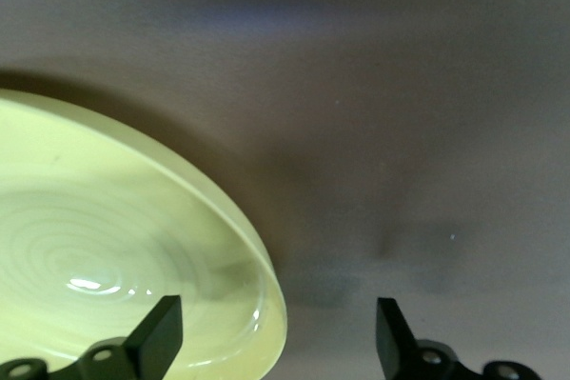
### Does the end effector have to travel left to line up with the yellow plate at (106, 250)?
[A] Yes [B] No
[A] Yes

